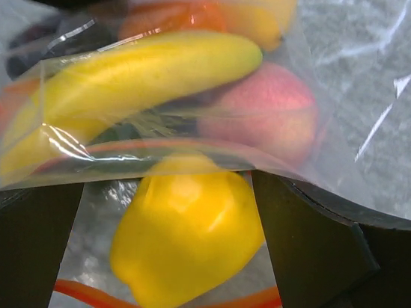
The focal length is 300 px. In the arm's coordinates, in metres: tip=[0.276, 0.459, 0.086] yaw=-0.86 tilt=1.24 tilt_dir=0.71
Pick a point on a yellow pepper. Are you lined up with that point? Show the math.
Yellow pepper: pixel (186, 233)
Where the gripper would land if it went straight down: (170, 186)
Offset right in the picture ~ 0.010 m
Offset up in the picture ~ -0.034 m
Picture right, in the arm's axes = (cos(yaw), sin(yaw)) = (cos(-0.86), sin(-0.86)) = (0.652, -0.758)
Picture up, in the arm's axes = (-sin(yaw), cos(yaw)) = (0.758, 0.652)
Move = offset right * picture right + offset up * picture up = 0.010 * (0.652, -0.758) + (-0.034) * (0.758, 0.652) = (-0.019, -0.030) m
Target = tip + move = (0.276, 0.459) + (-0.019, -0.030) = (0.257, 0.429) m
Length of the move = sqrt((-0.019)**2 + (-0.030)**2) = 0.036 m
Lined up (within 0.02 m)? 0.036 >= 0.02, so no
